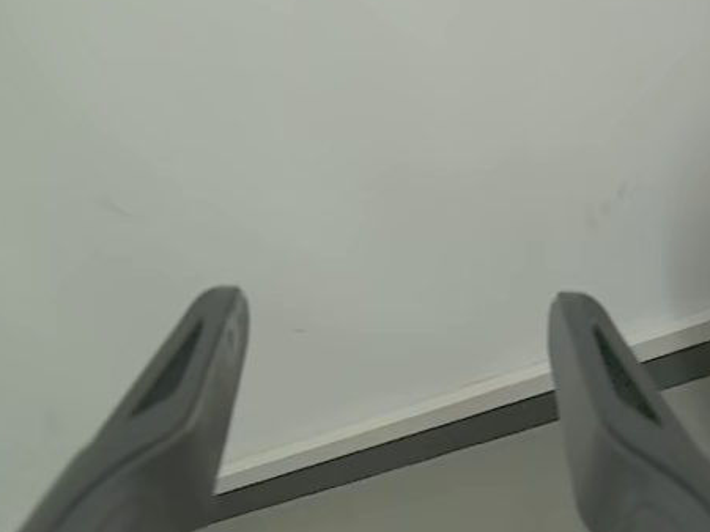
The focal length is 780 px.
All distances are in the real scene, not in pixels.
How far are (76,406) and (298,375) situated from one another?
0.227 m

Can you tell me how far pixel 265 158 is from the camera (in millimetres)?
603

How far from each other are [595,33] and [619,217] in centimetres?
15.6

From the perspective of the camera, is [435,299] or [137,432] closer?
[137,432]

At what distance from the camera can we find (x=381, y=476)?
31.06 inches

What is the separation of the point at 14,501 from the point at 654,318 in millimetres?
699

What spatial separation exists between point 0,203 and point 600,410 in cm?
64.9

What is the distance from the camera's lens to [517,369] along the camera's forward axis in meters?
0.706

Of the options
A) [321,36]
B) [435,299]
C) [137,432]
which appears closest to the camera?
[137,432]

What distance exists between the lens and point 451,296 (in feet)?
2.184

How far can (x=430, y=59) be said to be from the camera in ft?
1.802

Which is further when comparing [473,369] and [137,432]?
[473,369]

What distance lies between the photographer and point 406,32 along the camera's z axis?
540mm

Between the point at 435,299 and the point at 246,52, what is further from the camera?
the point at 435,299

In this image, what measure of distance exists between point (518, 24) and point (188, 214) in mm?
302

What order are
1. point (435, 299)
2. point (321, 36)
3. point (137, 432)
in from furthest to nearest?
point (435, 299), point (321, 36), point (137, 432)

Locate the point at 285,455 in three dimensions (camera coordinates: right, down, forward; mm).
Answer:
(-71, 191, 777)

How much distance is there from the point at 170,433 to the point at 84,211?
0.599 meters

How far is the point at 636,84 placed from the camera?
1.791 feet

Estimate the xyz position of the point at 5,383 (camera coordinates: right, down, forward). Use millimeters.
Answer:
(-338, 113, 759)

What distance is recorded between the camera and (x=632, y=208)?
60.4cm

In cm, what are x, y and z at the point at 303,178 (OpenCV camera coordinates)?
(-4.2, -7.0, 61.2)

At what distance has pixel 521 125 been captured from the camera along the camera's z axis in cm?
57.1
